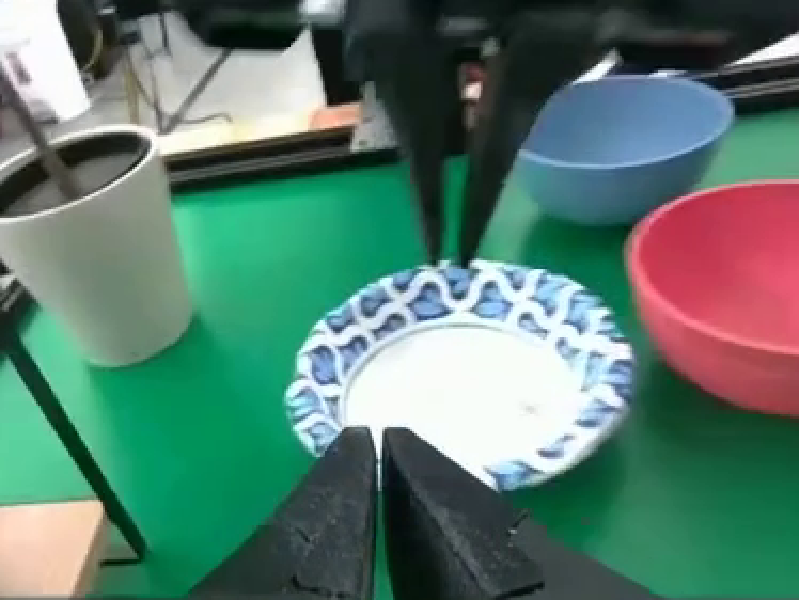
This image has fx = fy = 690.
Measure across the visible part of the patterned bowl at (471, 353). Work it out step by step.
Physical size ≈ 17.9 cm
Opposite edges: (308, 338), (629, 400)
Size in the image = √((629 − 308)² + (400 − 338)²) = 327 px
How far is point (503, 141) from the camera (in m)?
0.220
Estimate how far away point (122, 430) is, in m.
0.457
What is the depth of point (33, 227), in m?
0.414
